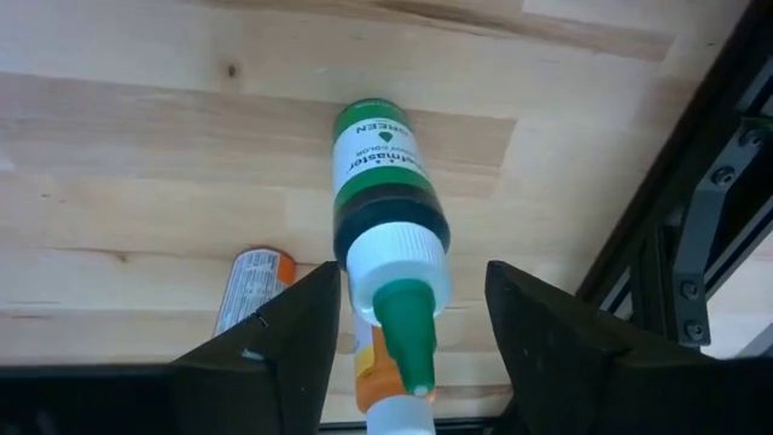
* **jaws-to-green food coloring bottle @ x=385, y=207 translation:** left 1.0 cm, up 2.1 cm and forward 0.4 cm
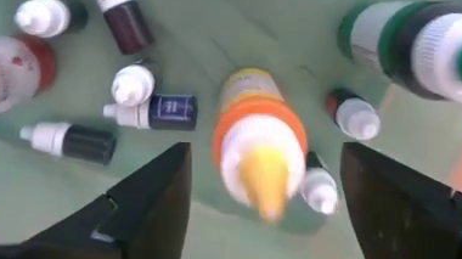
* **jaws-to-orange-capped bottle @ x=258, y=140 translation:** left 0.4 cm, up 0.0 cm and forward 1.4 cm
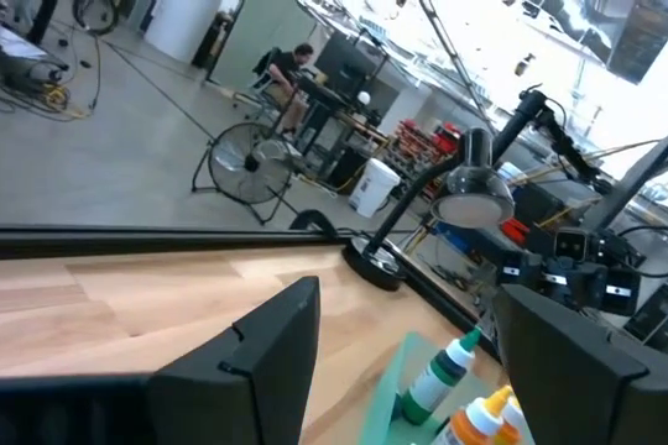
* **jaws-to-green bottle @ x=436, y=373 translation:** right 4.8 cm, down 20.9 cm and forward 21.6 cm
